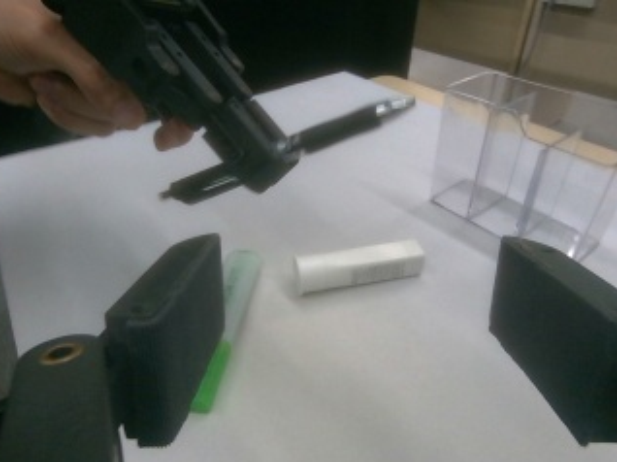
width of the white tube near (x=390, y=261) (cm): 2.4
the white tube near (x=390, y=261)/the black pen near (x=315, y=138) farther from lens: white tube
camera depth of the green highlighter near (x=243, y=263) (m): 0.291
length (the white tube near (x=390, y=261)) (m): 0.088
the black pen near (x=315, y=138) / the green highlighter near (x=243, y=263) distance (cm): 11.8
